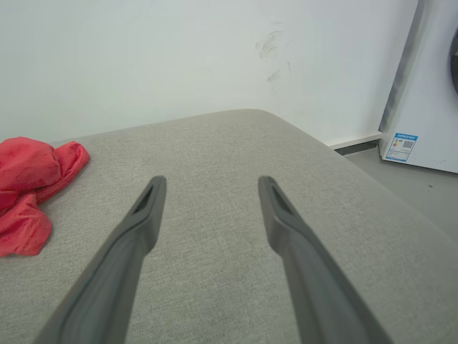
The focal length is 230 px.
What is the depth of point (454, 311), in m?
0.188
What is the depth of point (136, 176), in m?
0.323
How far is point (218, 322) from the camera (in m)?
0.184
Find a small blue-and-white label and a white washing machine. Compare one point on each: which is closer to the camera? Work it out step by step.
Small blue-and-white label: at (402, 145), depth ≈ 80.9 cm
White washing machine: at (449, 120), depth ≈ 70.7 cm
Compare the depths: 70.7 < 80.9
Closer to the camera: white washing machine
